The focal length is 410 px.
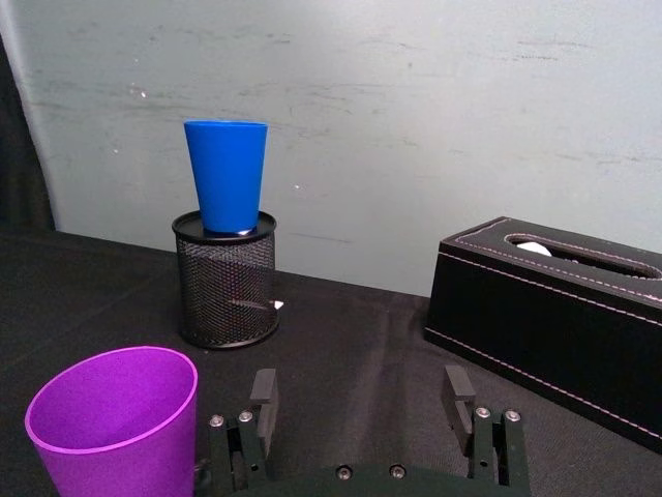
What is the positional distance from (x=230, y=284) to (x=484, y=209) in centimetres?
48.0

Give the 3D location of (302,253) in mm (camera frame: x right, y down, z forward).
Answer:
(-54, 8, 796)

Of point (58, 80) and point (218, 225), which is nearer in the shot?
point (218, 225)

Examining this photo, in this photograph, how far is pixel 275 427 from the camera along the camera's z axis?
265 millimetres

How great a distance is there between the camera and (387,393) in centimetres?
30.0

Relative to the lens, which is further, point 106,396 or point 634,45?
point 634,45

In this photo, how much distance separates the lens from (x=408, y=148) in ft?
2.177

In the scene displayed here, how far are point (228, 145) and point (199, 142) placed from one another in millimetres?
22

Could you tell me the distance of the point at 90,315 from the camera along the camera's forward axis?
0.375 m

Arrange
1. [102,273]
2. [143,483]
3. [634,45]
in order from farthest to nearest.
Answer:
[634,45] → [102,273] → [143,483]

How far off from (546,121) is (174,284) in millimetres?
554

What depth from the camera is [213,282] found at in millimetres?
318

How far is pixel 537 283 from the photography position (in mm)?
290

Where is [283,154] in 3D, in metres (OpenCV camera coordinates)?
(-0.084, -0.171, 0.736)

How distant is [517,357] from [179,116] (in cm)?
71.9

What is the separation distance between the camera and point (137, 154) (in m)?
0.839

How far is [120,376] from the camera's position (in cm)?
19.8

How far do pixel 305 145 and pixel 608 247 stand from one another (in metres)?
0.494

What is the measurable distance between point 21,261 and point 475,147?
0.635m

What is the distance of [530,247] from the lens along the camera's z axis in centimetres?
34.7

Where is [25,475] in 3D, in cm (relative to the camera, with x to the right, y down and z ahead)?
(-16.5, 12.3, 21.9)

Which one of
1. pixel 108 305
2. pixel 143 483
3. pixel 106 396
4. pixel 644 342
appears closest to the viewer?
pixel 143 483

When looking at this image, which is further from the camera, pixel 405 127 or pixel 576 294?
pixel 405 127
